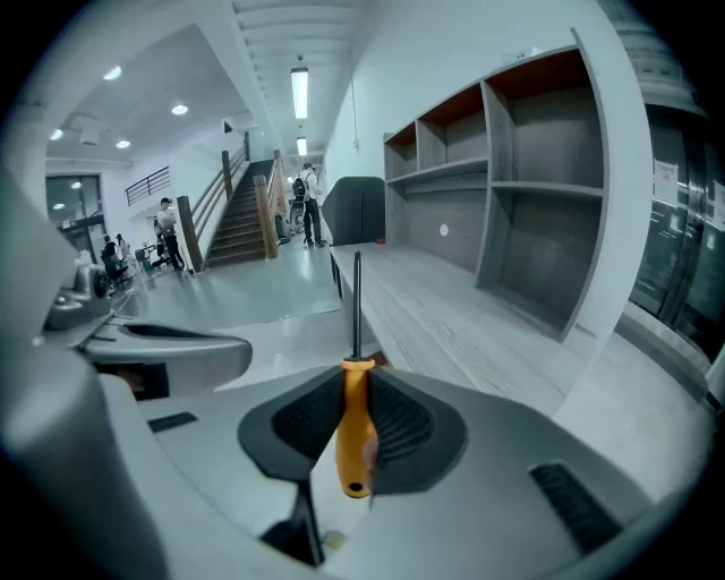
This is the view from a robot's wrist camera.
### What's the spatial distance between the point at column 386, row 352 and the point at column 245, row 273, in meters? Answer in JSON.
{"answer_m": 2.358}

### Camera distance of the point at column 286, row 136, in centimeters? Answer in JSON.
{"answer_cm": 280.6}

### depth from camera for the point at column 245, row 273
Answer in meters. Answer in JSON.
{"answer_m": 1.995}

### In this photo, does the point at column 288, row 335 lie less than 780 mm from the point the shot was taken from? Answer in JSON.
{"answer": false}

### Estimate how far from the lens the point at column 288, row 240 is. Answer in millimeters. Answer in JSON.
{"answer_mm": 3665}

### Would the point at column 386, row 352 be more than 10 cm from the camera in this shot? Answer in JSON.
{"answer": true}

